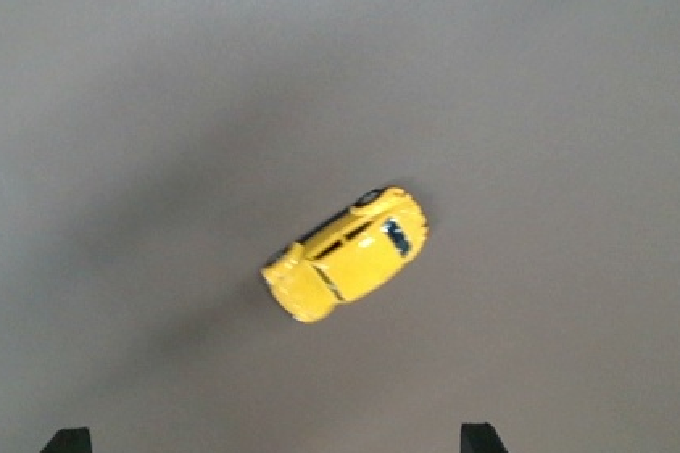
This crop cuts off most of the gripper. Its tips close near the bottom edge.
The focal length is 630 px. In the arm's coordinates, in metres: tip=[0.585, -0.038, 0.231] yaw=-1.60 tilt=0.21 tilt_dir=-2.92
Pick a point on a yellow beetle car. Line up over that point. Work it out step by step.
Yellow beetle car: at (373, 237)
Going straight down, the gripper lands at: (279, 183)
Gap right in the picture ≈ 0.056 m
Gap up in the picture ≈ -0.028 m
Picture right, in the arm's axes = (cos(yaw), sin(yaw)) = (cos(-1.60), sin(-1.60)) = (-0.029, -1.000)
Picture up, in the arm's axes = (-sin(yaw), cos(yaw)) = (1.000, -0.029)
Move = gap right · picture right + gap up · picture up = 0.056 · (-0.029, -1.000) + (-0.028) · (1.000, -0.029) = (-0.030, -0.055) m
Target = tip + move = (0.585, -0.038) + (-0.030, -0.055) = (0.555, -0.093) m
Distance to move = √((-0.030)² + (-0.055)²) = 0.063 m
Lined up before moving (within 0.02 m)? 0.063 ≥ 0.02, so no
